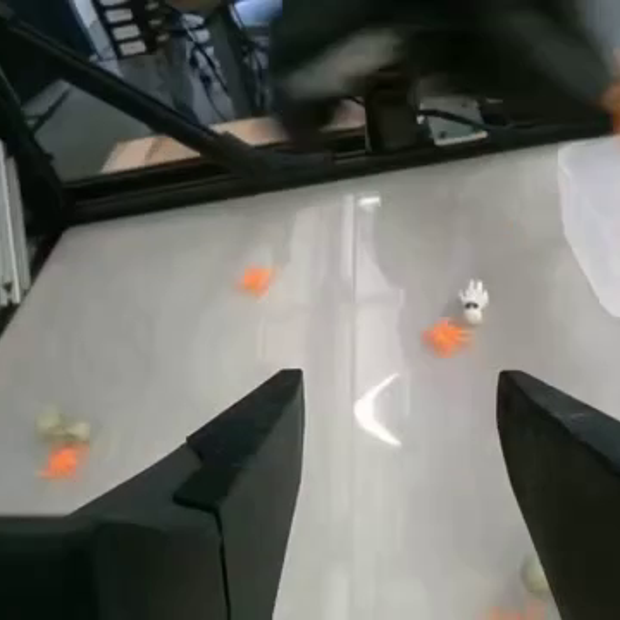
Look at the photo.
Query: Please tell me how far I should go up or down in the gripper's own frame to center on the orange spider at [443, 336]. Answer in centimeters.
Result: Down by 9.7 centimeters
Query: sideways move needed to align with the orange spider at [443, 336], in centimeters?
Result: Right by 4.4 centimeters
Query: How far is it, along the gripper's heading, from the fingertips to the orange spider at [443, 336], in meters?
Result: 0.252 meters
